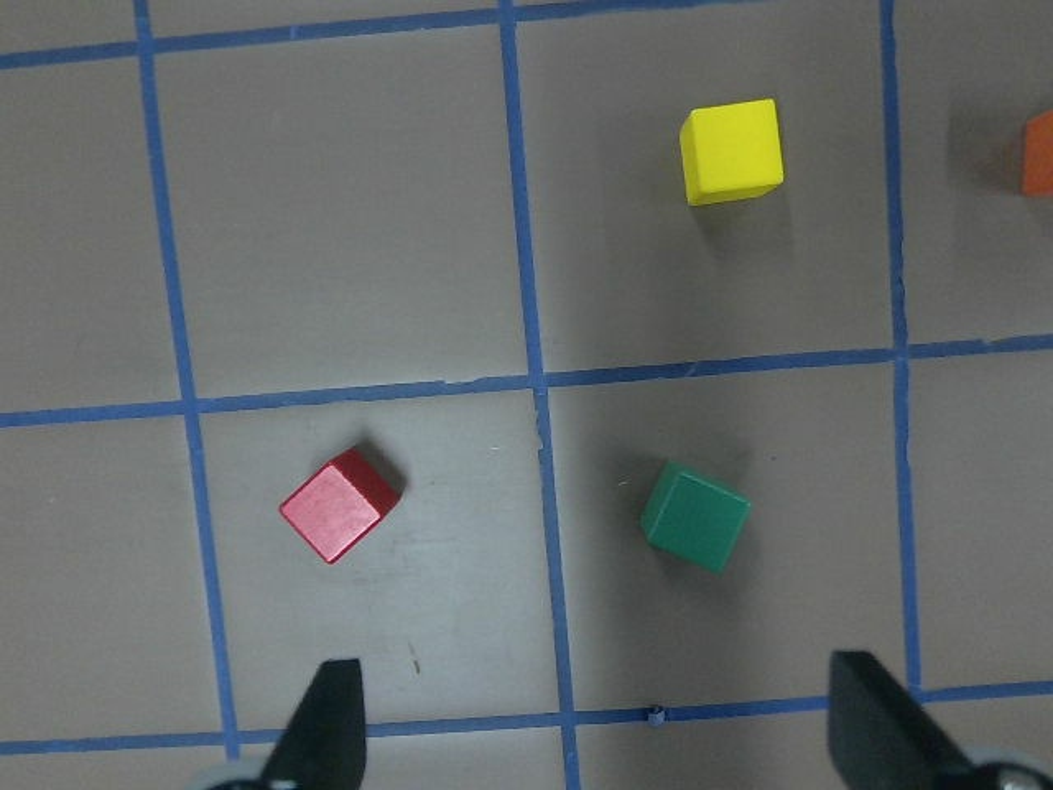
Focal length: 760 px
With the camera turned upside down around its lens axis, which side of the green cube at pixel (x=693, y=519) would the red block at pixel (x=346, y=497) be on, right or left? Answer: right
Would the yellow cube at pixel (x=729, y=140) have to move rightward in the image to sit directly above or below the red block at pixel (x=346, y=497)? Answer: no
Which is safer from a crop that removes the top part of the photo, the yellow cube at pixel (x=729, y=140) or the red block at pixel (x=346, y=497)? Answer: the red block
